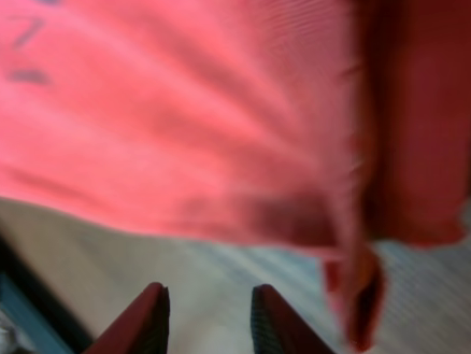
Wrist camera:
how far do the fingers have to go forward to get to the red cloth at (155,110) 5.5 centimeters in the pointing direction.
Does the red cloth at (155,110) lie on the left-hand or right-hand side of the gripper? I'd say left.
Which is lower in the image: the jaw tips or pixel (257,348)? Pixel (257,348) is lower in the image.
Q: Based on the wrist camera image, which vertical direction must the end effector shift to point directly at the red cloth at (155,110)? Up in the wrist-cam view.
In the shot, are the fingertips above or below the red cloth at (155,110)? In the shot, the fingertips are below the red cloth at (155,110).
